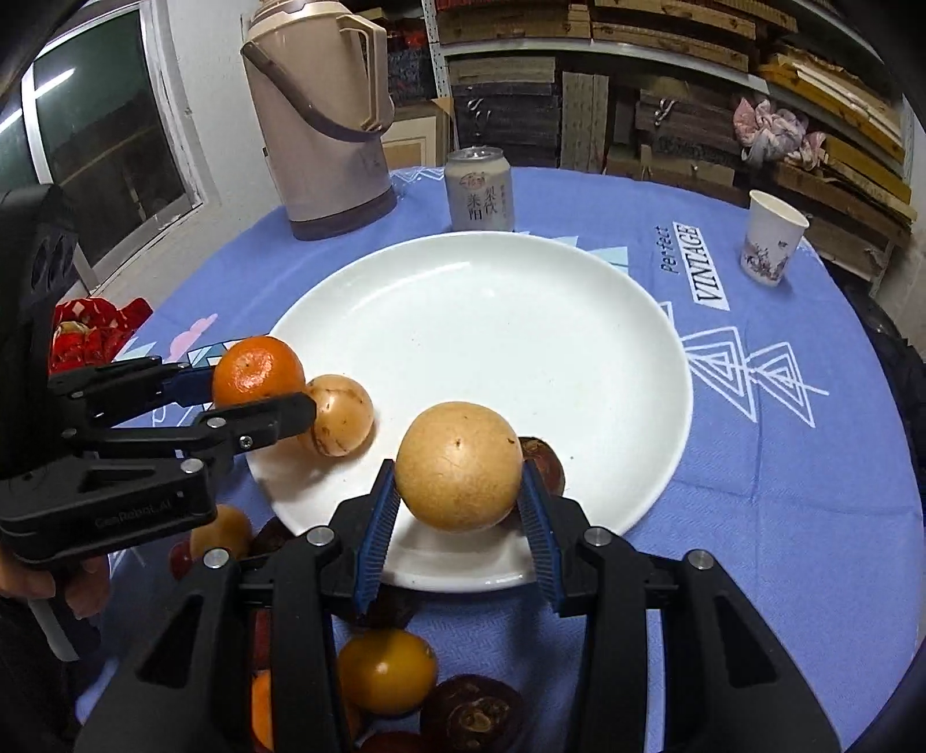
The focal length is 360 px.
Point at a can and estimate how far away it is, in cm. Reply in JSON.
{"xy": [480, 189], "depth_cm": 29.0}
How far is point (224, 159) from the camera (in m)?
0.953
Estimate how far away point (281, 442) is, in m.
0.177
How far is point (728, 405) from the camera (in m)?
0.177
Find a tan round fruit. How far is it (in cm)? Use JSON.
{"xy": [459, 466], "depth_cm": 10.0}
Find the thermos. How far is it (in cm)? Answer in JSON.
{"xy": [324, 116], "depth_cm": 28.2}
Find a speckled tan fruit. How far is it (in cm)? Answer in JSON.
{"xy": [339, 422], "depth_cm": 16.1}
